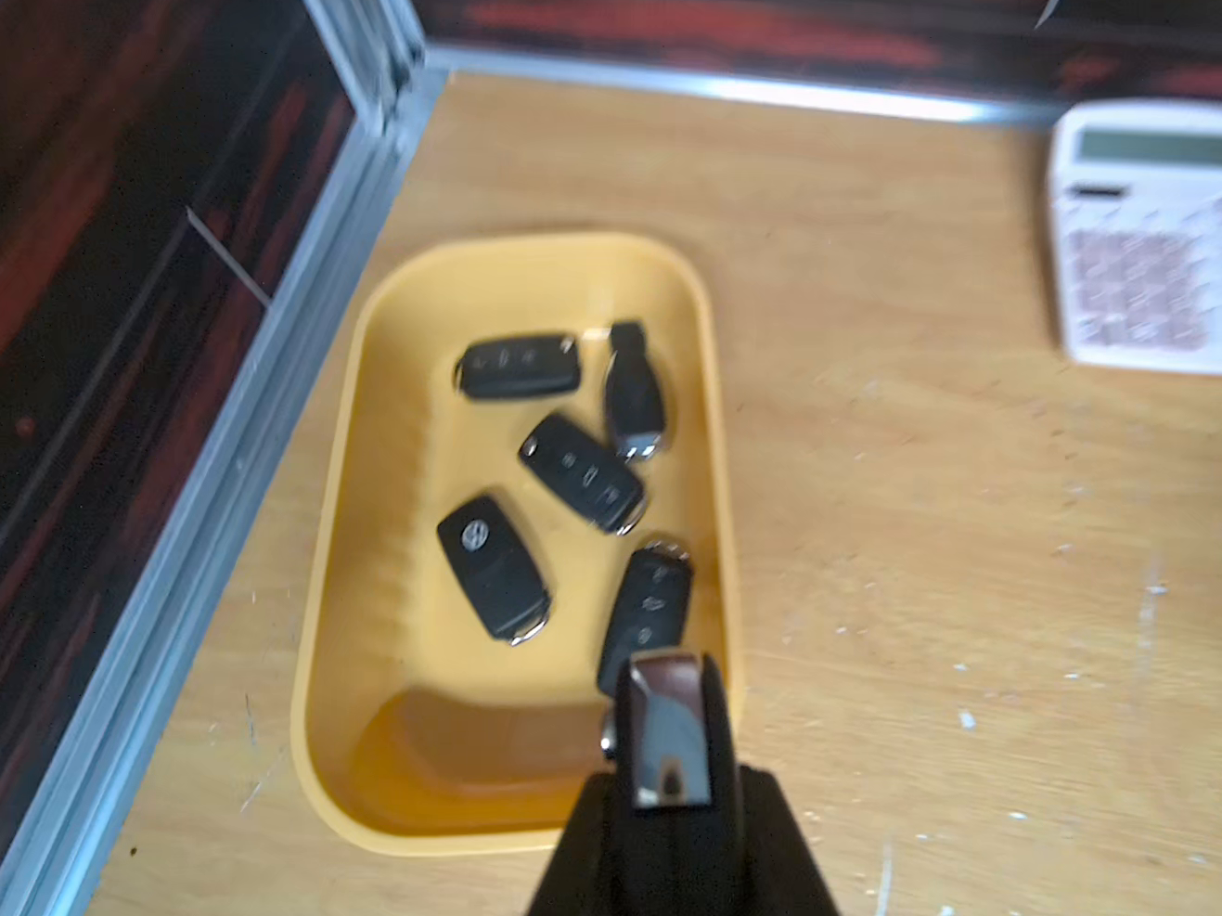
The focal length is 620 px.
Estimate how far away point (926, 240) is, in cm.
38.4
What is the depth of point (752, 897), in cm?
6.7
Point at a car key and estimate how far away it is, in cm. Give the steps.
Location: (482, 543)
Endpoints: (461, 507), (531, 637)
Size in pixels = √((531 - 461)² + (637 - 507)²) = 148 px
Real size ≈ 6.7 cm
Depth = focal length × real size / size in pixels = 620 × 6.7 / 148 = 28.1 cm
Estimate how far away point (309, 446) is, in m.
0.34
